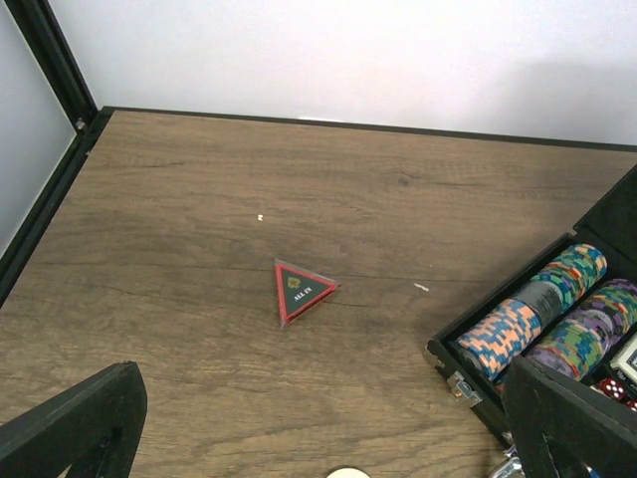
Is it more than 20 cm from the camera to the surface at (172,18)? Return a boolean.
true
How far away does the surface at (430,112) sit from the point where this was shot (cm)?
~53.5 cm
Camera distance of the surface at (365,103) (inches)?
~20.8 in
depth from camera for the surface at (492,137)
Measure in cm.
~54.7 cm
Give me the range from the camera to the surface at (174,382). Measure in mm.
~315 mm
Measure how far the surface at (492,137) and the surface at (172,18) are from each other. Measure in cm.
~43.9 cm
